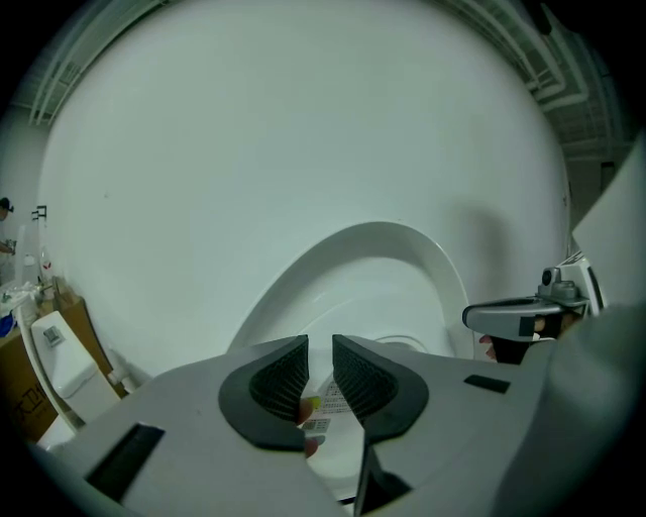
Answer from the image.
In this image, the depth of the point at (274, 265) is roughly 20.1 centimetres.
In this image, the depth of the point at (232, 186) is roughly 20.1 centimetres.
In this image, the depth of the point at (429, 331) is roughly 20.7 centimetres.
